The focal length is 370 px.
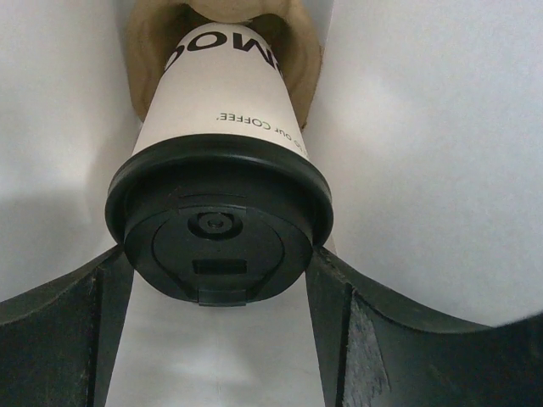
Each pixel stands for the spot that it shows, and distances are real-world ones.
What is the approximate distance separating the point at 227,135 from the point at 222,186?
0.017 m

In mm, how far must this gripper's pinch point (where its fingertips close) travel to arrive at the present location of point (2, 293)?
215

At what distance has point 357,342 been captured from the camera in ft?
0.293

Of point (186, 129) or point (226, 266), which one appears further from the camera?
point (226, 266)

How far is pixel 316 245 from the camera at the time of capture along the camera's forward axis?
140mm

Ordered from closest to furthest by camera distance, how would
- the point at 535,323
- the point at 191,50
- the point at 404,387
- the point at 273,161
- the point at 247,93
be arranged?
the point at 535,323, the point at 404,387, the point at 273,161, the point at 247,93, the point at 191,50

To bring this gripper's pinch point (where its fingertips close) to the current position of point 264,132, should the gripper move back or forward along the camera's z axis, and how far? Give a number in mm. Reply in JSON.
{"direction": "back", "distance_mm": 24}

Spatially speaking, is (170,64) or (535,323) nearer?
(535,323)

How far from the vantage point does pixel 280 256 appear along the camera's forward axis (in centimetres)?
13.7

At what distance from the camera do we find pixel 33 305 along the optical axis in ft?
0.254

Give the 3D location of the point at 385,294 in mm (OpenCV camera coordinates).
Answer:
(28, 23, 95)

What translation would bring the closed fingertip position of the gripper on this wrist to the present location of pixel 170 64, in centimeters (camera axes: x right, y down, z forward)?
(-2.7, -8.6, 2.5)

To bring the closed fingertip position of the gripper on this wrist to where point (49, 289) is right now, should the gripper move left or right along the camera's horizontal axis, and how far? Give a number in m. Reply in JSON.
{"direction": "left", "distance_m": 0.036}

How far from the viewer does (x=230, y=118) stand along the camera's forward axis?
12.3cm

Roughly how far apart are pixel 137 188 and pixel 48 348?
0.056m

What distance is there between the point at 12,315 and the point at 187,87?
10.0 cm

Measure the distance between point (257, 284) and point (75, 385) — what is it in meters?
0.080

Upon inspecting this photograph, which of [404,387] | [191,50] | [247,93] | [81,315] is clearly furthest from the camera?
[191,50]

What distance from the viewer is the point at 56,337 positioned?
7.8cm

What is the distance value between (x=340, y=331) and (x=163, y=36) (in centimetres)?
17.7

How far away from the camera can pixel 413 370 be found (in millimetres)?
63

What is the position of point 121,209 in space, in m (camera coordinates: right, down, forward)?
(-0.052, 0.002, 0.124)

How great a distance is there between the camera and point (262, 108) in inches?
5.30

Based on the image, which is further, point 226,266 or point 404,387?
point 226,266

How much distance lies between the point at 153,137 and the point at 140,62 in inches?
4.09

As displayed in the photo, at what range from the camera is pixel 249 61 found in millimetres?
160

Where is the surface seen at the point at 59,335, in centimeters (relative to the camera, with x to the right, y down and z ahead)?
(-4.9, 3.0, 8.0)
